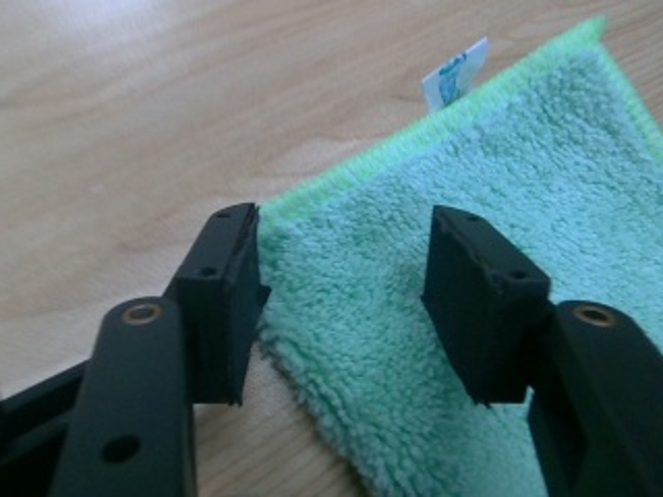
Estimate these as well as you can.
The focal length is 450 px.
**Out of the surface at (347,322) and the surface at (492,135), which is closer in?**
the surface at (347,322)

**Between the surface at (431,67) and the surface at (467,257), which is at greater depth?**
the surface at (431,67)

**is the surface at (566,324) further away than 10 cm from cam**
no

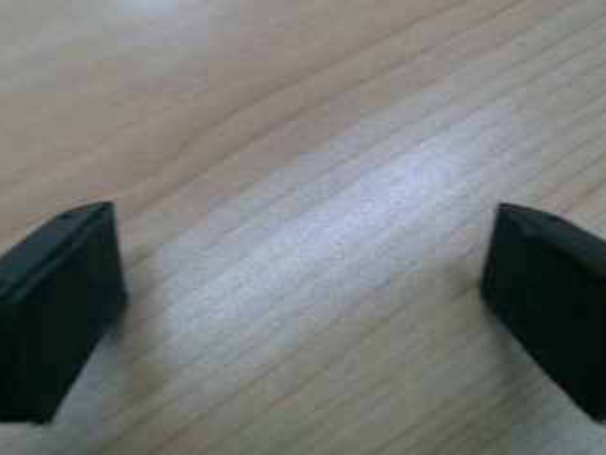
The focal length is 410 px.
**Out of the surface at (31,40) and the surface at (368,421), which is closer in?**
the surface at (368,421)

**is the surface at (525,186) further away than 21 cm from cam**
no

